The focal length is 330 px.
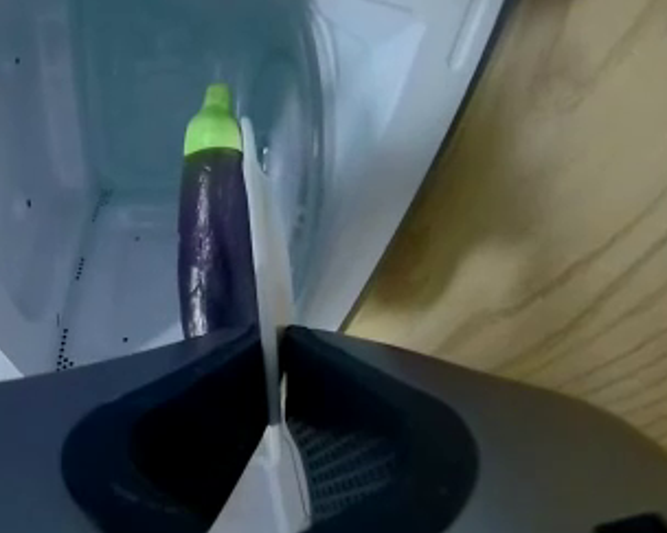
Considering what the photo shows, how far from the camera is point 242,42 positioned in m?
0.240

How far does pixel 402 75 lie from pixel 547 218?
70 millimetres

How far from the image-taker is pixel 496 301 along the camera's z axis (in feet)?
0.450

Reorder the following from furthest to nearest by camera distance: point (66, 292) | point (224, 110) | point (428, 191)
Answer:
point (66, 292)
point (428, 191)
point (224, 110)

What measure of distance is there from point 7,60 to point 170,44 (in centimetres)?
14.2

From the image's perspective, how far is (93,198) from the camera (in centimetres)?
32.2

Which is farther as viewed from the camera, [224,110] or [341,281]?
[341,281]

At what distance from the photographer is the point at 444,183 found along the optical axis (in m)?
0.152

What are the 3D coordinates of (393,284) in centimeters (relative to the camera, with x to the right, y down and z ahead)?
(3.5, 1.1, 20.0)

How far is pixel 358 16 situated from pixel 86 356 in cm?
31.1

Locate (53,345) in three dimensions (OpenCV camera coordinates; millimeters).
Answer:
(-221, 81, 225)

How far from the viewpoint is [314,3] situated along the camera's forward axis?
13.7 centimetres

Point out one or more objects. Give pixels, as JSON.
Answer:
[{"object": "plate", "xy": [264, 257]}, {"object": "eggplant", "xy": [205, 240]}]

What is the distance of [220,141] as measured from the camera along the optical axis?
12.3 cm

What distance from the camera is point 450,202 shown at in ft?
0.494

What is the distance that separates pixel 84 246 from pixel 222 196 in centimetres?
28.3

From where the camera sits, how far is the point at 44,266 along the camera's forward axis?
0.239 m

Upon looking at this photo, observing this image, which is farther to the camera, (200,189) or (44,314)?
(44,314)
